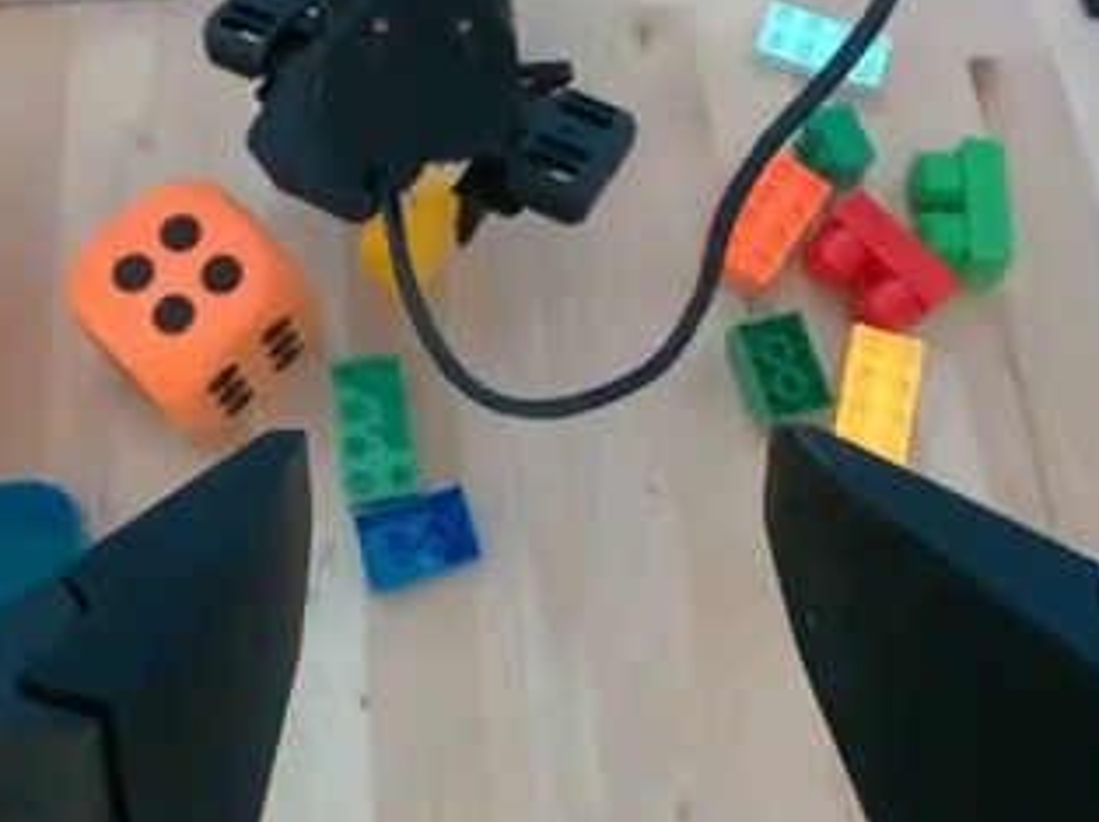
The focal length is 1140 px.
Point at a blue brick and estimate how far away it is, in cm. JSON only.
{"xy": [421, 536], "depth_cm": 47.4}
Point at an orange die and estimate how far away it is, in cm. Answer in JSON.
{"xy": [187, 288], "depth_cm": 45.6}
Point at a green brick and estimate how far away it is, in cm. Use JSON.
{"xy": [383, 477], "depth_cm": 48.3}
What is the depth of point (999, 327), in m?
0.531
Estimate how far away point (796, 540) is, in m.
0.098
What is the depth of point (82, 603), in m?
0.070
